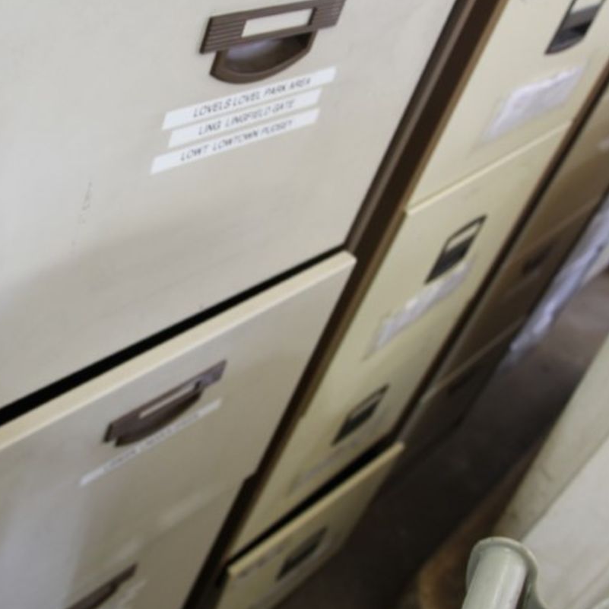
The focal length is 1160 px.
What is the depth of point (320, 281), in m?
1.218
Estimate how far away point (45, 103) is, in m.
0.761
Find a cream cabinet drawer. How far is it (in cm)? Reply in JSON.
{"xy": [171, 141], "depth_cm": 87.3}
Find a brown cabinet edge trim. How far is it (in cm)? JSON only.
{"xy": [373, 227], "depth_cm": 131.4}
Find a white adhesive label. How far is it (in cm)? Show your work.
Pixel: (246, 99)
Endpoints: (162, 123), (334, 72)
Apparent size = sqrt((334 - 162)^2 + (123 - 72)^2) = 179 px
True size: about 13.9 cm
Distance = focal length * true size / apparent size = 1160 * 13.9 / 179 = 90.1 cm
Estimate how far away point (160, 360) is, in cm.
105.0
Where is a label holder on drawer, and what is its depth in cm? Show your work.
Pixel: (270, 42)
Endpoints: (213, 59), (343, 8)
Apparent size = sqrt((343 - 213)^2 + (59 - 8)^2) = 140 px
True size: about 10.6 cm
Distance = focal length * true size / apparent size = 1160 * 10.6 / 140 = 87.8 cm
